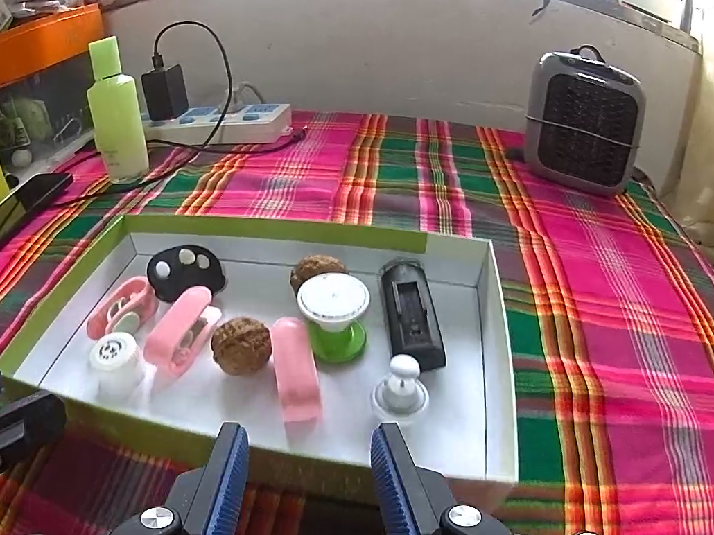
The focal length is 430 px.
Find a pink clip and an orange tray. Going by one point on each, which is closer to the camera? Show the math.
Pink clip: pixel (294, 366), depth ≈ 18.2 cm
Orange tray: pixel (25, 50), depth ≈ 38.6 cm
Depths: 18.2 < 38.6
Answer: pink clip
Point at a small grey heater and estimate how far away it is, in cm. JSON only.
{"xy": [584, 106], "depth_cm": 28.7}
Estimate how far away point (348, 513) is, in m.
0.16
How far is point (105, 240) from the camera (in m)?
0.25
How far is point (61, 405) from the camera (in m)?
0.13
